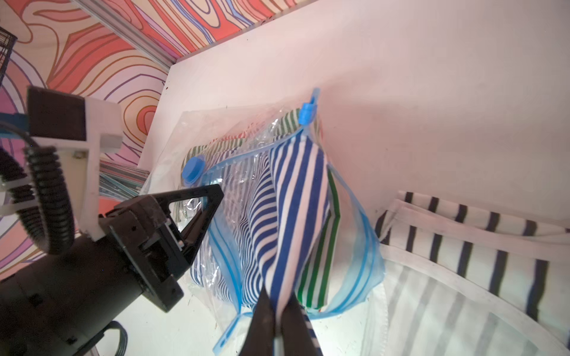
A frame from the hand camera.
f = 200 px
| the point at [453, 251] depth estimate | 160 mm |
| camera proximity the point at [197, 302] vs the point at [320, 344] | The point at [320, 344] |
| direct distance the point at [176, 58]–the point at [281, 279] | 751 mm |
